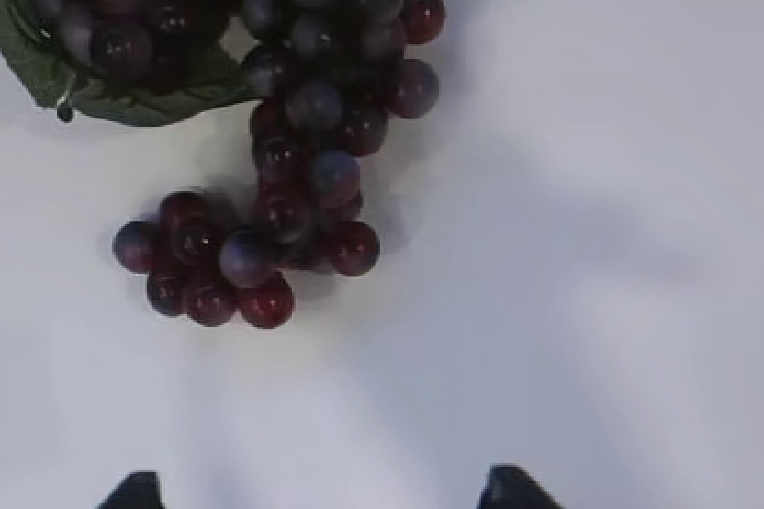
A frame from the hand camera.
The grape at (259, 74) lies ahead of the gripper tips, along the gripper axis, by 19.5cm.
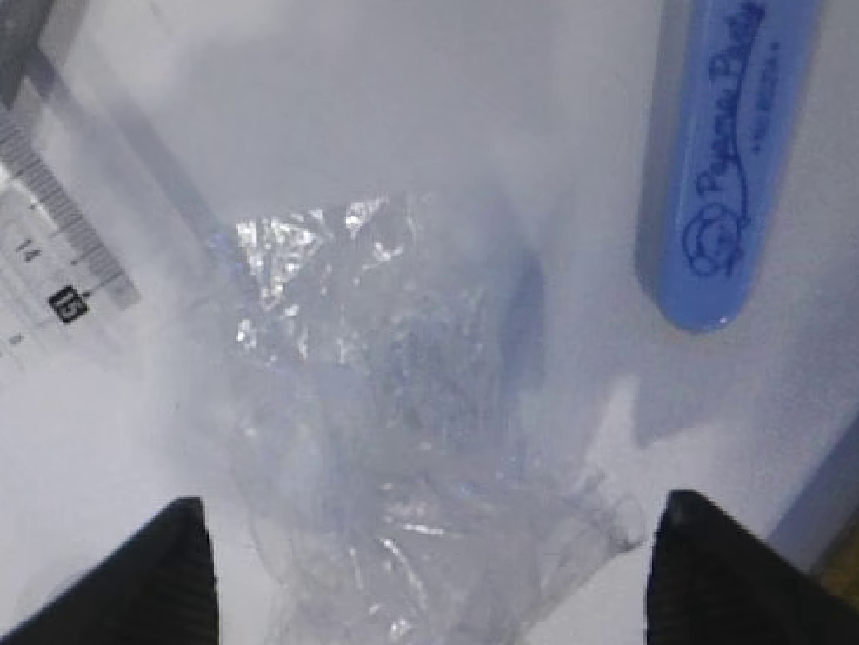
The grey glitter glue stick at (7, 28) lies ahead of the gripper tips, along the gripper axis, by 4.1cm.
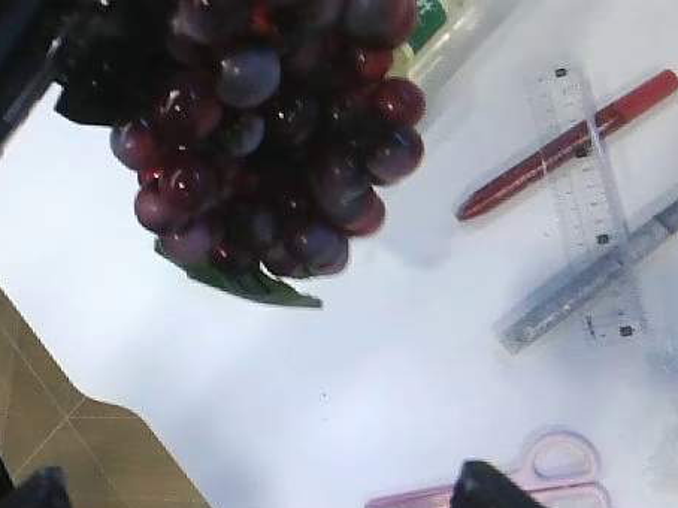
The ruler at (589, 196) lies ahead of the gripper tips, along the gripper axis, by 28.4cm.
